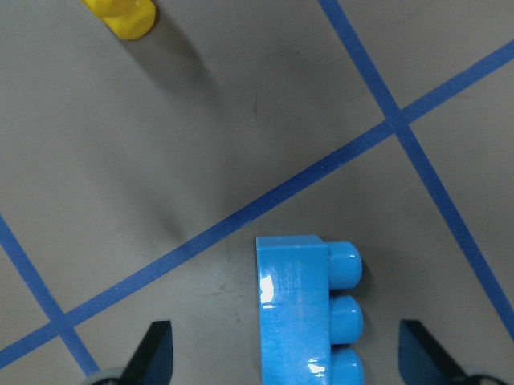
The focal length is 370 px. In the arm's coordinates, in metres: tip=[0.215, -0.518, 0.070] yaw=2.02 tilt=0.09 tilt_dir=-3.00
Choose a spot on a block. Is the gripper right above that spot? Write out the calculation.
Block: pixel (293, 313)
Spot straight below the gripper: (281, 299)
Offset right in the image ≈ 0.006 m
Offset up in the image ≈ -0.008 m
Image right, in the arm's axes = (cos(yaw), sin(yaw)) = (cos(2.02), sin(2.02)) = (-0.434, 0.901)
Image up, in the arm's axes = (-sin(yaw), cos(yaw)) = (-0.901, -0.434)
Move = offset right × image right + offset up × image up = 0.006 × (-0.434, 0.901) + (-0.008) × (-0.901, -0.434) = (0.005, 0.009) m
Target = tip + move = (0.215, -0.518) + (0.005, 0.009) = (0.220, -0.509) m
Length of the move = √(0.005² + 0.009²) = 0.010 m
Lined up (within 0.02 m)? 0.010 < 0.02, so yes
